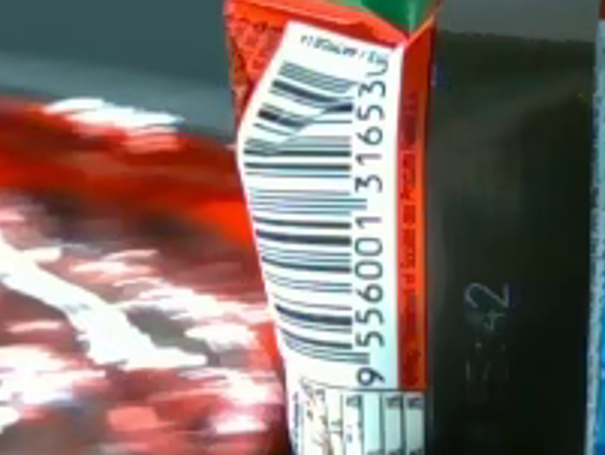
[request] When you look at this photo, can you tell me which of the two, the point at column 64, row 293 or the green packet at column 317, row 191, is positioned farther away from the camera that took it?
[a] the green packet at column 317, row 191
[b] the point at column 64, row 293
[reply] [b]
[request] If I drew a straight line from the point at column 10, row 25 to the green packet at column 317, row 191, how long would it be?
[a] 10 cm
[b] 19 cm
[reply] [a]
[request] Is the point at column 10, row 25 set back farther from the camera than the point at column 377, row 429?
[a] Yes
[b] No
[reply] [a]
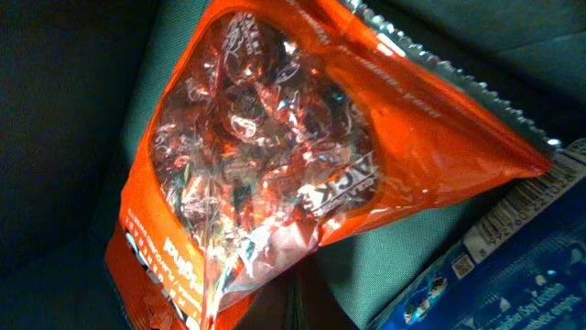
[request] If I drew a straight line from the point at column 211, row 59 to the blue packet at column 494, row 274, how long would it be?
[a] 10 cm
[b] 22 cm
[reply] [a]
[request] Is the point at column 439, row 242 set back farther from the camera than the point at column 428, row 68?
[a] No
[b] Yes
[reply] [b]
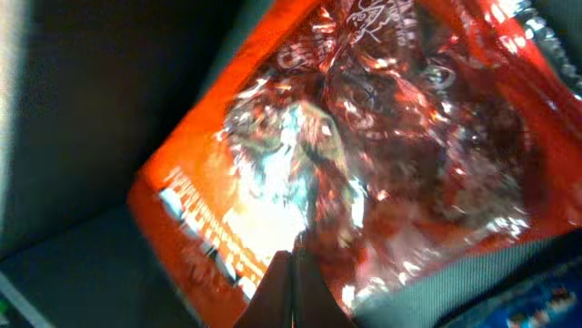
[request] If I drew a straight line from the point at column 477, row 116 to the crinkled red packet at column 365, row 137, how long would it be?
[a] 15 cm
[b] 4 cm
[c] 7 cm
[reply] [b]
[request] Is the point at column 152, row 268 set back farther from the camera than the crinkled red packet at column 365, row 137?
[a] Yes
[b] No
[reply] [a]
